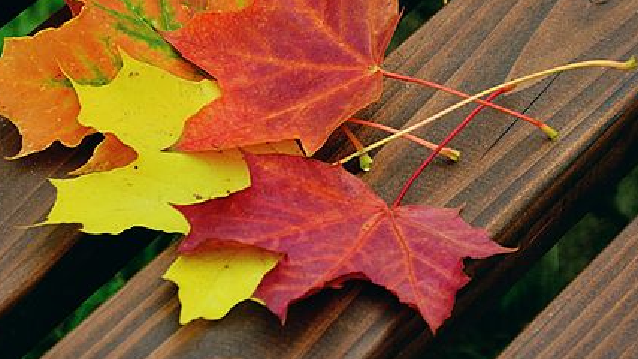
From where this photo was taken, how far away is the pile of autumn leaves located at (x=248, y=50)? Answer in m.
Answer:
Around 0.767m.
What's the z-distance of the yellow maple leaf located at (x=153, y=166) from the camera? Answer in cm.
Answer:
Around 76.3cm.
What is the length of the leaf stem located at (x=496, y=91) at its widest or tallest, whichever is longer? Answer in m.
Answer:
Around 0.121m.
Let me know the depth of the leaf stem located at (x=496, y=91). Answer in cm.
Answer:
Around 79.9cm.
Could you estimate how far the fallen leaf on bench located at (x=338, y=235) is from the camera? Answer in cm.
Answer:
Around 75.3cm.
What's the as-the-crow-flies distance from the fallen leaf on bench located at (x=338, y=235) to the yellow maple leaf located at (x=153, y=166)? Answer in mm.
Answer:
Around 74mm.
